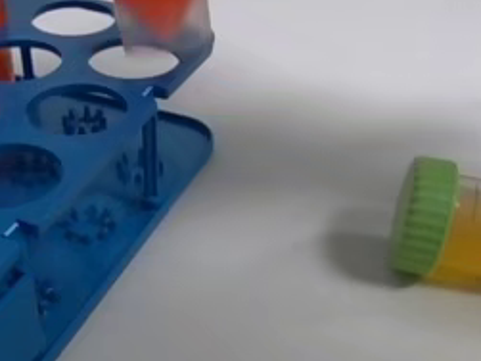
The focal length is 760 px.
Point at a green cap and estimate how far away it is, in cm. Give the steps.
Pixel: (430, 187)
Opposite edges: (413, 273), (436, 158)
Apparent size = sqrt((436 - 413)^2 + (273 - 158)^2) = 117 px
True size: about 3.3 cm
Depth = focal length * true size / apparent size = 760 * 3.3 / 117 = 21.4 cm
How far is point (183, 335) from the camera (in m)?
0.209
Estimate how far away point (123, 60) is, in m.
0.235
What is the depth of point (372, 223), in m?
0.243
